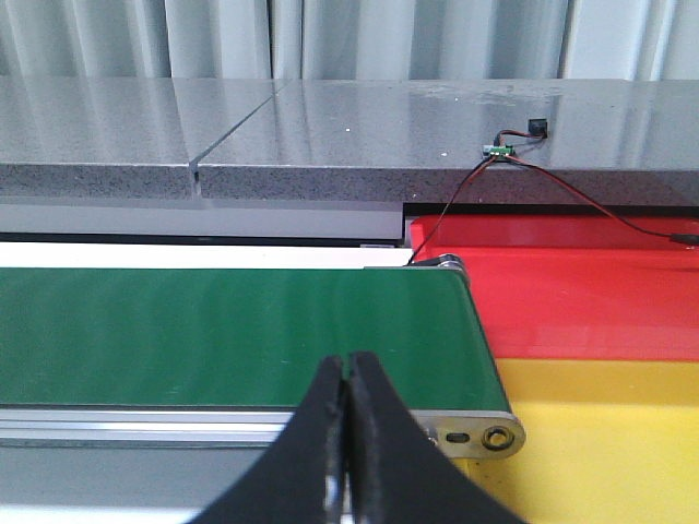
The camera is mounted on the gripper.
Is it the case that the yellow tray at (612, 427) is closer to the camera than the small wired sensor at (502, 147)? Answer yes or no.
Yes
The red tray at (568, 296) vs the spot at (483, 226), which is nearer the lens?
red tray at (568, 296)
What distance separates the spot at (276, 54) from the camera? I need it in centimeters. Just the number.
108.3
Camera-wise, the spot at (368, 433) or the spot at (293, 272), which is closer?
spot at (368, 433)
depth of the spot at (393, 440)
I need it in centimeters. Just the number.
8.0
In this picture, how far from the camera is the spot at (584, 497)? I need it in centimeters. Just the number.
30.0
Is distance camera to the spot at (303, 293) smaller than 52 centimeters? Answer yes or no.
Yes
